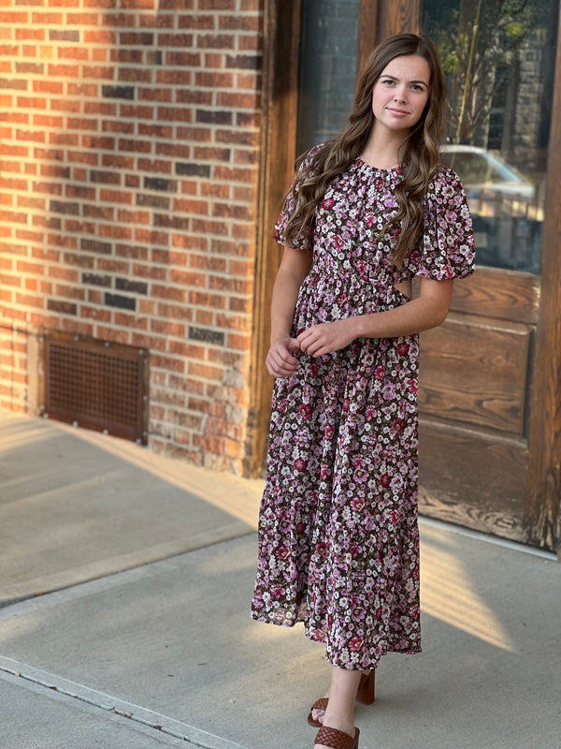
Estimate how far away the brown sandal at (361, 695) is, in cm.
344.1
